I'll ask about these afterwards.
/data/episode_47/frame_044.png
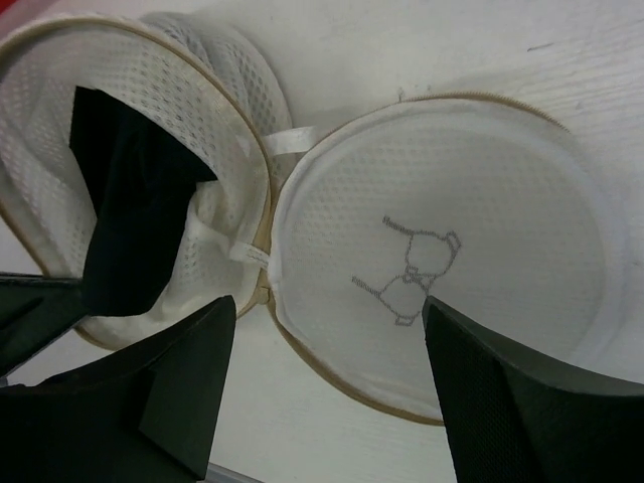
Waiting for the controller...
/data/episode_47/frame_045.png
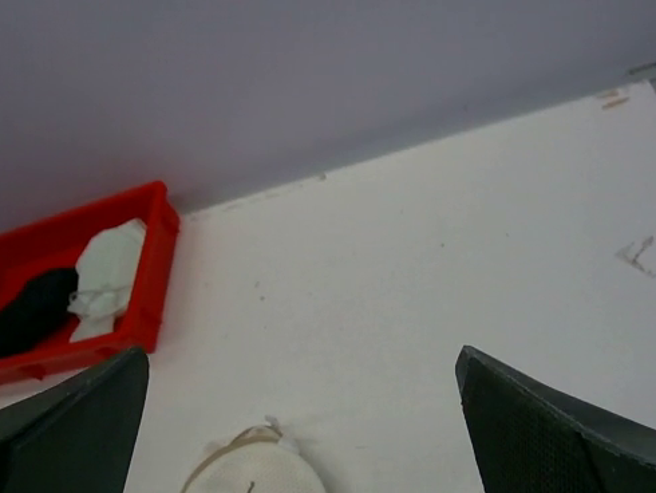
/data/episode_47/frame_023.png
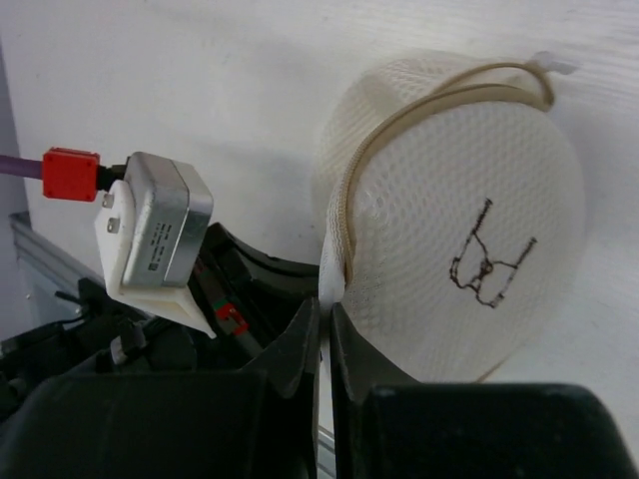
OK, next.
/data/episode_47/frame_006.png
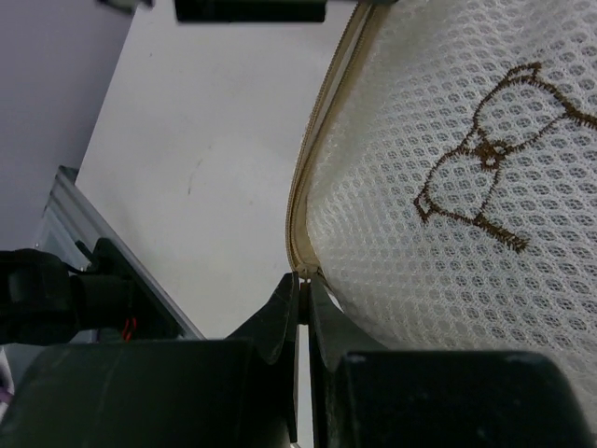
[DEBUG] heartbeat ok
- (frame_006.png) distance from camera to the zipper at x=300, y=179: 0.161 m
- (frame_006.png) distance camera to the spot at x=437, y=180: 0.128 m
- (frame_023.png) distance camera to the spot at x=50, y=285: 0.599 m
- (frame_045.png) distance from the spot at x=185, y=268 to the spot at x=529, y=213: 0.493 m
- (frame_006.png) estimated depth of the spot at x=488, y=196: 0.117 m
